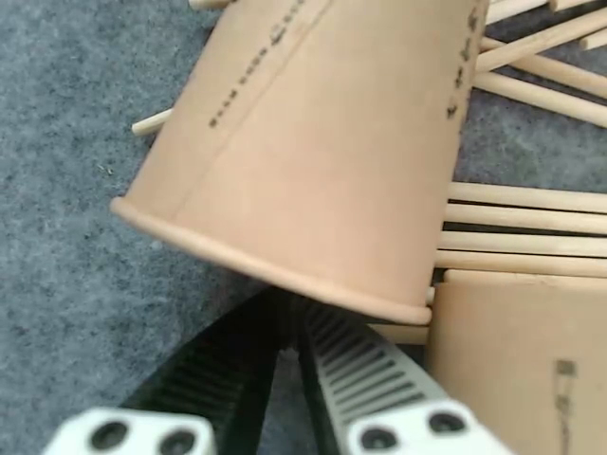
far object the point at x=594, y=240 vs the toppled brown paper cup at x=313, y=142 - the point at x=594, y=240
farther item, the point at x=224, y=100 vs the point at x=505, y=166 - the point at x=505, y=166
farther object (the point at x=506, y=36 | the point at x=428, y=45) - the point at x=506, y=36
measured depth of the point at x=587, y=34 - 13.2 cm
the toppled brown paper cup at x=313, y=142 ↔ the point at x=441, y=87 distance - 2.8 cm
